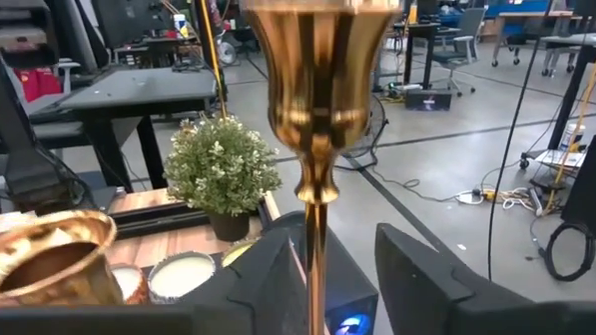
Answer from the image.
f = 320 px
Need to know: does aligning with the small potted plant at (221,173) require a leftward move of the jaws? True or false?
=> True
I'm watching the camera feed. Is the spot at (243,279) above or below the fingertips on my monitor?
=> In the photo, the spot at (243,279) is below the fingertips.
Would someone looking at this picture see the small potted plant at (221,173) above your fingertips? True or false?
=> True.
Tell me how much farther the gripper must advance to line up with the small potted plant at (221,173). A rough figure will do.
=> It's 0.35 m.
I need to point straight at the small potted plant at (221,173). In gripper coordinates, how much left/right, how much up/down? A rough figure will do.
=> Shift 0.13 m to the left and 0.10 m down.
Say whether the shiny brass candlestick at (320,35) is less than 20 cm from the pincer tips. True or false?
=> True
